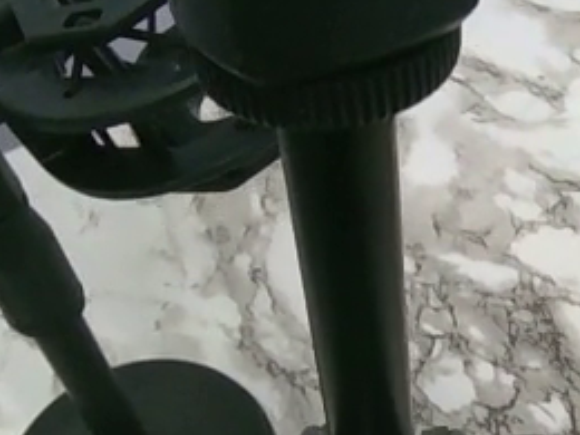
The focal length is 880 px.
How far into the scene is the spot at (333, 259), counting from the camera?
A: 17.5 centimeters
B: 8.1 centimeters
B

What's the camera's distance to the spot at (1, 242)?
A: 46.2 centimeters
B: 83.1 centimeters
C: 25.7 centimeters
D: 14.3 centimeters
C

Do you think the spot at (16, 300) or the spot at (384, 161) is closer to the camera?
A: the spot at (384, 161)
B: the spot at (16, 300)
A

